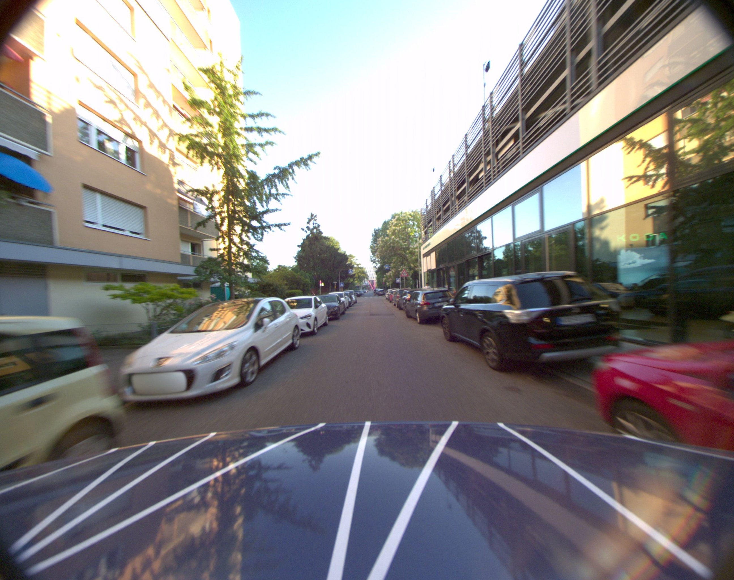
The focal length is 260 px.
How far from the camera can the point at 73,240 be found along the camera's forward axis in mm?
8190

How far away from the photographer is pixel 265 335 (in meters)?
5.26

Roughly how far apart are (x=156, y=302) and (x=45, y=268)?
2.71m

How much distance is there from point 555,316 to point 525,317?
19.4 inches

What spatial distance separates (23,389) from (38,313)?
8857 mm

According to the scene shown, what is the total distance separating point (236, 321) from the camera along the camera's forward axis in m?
5.04

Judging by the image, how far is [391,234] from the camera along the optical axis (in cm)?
3523

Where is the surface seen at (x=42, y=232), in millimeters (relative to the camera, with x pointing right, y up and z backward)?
(-9041, 1660, -7151)

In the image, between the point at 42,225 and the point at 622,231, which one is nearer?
the point at 42,225

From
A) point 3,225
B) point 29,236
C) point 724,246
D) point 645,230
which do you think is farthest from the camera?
point 645,230

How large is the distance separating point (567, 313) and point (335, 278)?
179ft

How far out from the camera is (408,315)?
1358cm

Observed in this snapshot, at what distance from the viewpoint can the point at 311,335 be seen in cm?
907

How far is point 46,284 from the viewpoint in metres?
7.57

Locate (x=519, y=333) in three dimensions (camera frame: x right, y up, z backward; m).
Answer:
(2.25, -0.61, -3.86)

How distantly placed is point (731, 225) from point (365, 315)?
24.6 metres

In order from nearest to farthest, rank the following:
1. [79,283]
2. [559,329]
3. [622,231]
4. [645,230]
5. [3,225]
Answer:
1. [559,329]
2. [3,225]
3. [79,283]
4. [645,230]
5. [622,231]

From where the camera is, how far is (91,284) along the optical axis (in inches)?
347

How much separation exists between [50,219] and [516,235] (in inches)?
586

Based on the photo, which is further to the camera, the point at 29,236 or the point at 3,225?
the point at 29,236

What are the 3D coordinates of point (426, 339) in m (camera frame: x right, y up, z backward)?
(1.86, -1.50, -8.26)

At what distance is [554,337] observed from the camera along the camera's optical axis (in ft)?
12.3
